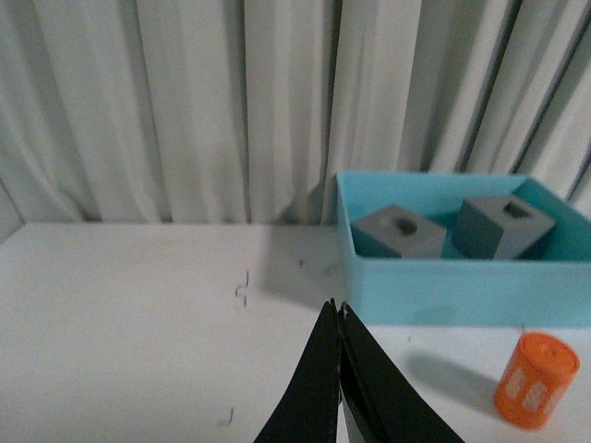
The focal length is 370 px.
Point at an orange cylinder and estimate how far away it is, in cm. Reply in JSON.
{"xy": [542, 366], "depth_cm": 30.2}
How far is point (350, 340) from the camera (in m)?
0.081
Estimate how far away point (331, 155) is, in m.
0.559
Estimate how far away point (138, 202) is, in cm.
60.3
